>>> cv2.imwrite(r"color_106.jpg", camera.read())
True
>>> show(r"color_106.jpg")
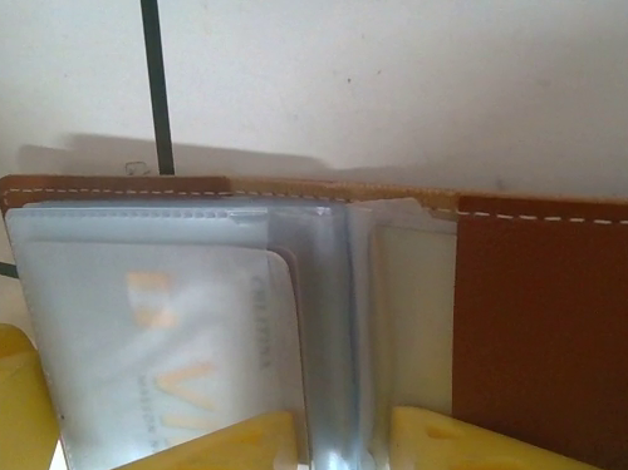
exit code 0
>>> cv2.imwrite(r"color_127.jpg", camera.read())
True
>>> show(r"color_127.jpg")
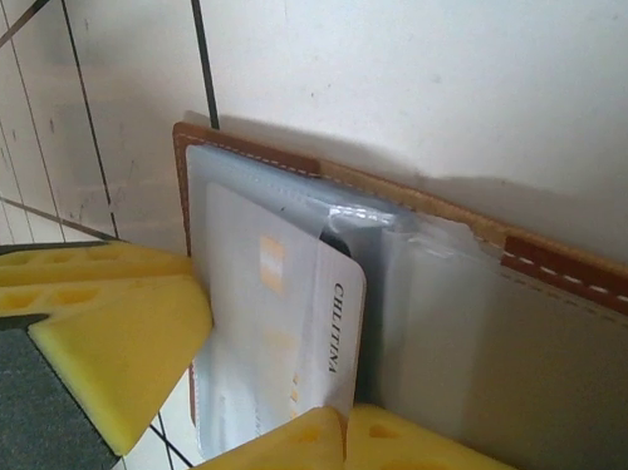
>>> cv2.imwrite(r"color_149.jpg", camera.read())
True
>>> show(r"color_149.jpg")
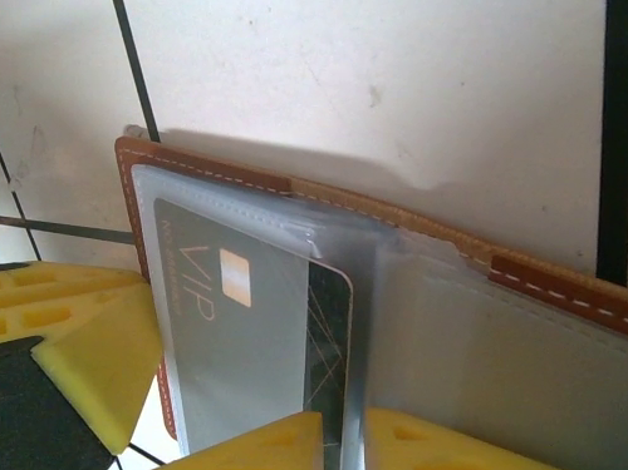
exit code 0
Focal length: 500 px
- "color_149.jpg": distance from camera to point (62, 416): 0.108 metres
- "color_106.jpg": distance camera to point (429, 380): 0.081 metres
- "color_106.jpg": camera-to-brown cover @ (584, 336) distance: 0.066 metres
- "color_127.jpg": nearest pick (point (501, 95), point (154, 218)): point (501, 95)
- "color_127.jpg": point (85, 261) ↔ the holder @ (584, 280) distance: 0.122 metres
